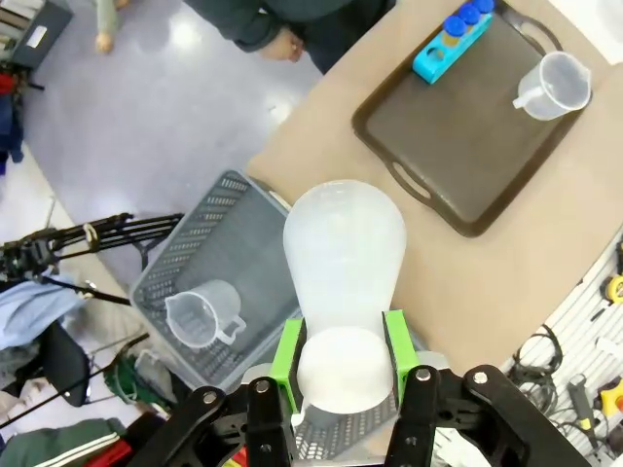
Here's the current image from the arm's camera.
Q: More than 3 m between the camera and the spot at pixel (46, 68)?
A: no
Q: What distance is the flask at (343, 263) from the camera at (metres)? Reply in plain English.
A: As far as I can tell, the flask at (343, 263) is 0.170 m from the camera.
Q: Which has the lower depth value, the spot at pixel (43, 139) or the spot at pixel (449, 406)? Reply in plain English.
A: Out of the spot at pixel (43, 139) and the spot at pixel (449, 406), closest to the camera is the spot at pixel (449, 406).
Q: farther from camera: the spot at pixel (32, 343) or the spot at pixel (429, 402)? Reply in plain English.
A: In terms of distance to the camera, between the spot at pixel (32, 343) and the spot at pixel (429, 402) the larger belongs to the spot at pixel (32, 343).
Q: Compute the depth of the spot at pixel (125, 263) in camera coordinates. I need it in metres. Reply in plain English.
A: From the viewpoint of this photo, the spot at pixel (125, 263) is 1.772 m away.
